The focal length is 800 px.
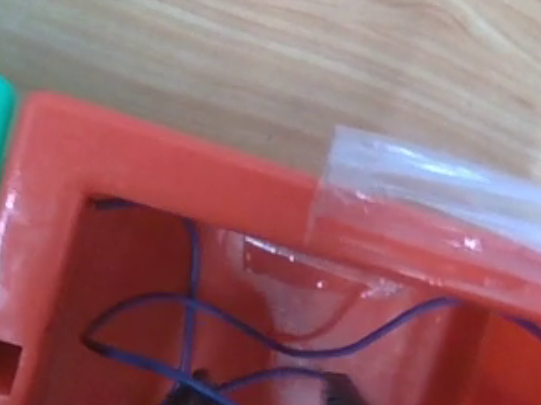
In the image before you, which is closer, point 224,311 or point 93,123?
point 93,123

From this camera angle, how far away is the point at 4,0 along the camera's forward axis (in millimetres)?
175

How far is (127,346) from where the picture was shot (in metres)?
0.179

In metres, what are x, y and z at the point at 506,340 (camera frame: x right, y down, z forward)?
(0.055, 0.032, 0.182)

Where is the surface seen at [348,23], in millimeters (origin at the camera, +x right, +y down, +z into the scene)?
(18, -41, 188)

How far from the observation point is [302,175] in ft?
0.353

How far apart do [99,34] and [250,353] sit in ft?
0.257

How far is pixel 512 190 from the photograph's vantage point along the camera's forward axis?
0.112 meters

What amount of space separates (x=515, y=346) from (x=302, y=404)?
0.052 meters

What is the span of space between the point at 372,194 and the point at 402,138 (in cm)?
8.6

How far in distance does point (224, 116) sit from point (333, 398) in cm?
8.1

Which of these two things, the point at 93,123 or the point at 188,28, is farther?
the point at 188,28

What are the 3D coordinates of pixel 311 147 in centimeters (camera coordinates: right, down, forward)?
(1.0, -1.2, 18.8)

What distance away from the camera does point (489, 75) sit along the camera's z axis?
7.65 inches

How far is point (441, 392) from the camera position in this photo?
193mm

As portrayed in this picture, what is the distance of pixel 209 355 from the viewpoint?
0.183 metres

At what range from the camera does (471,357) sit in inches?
7.58

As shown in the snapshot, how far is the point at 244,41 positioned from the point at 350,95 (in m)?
0.027

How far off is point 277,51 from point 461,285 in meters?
0.090

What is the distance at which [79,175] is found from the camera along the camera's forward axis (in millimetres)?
101

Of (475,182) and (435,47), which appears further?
(435,47)
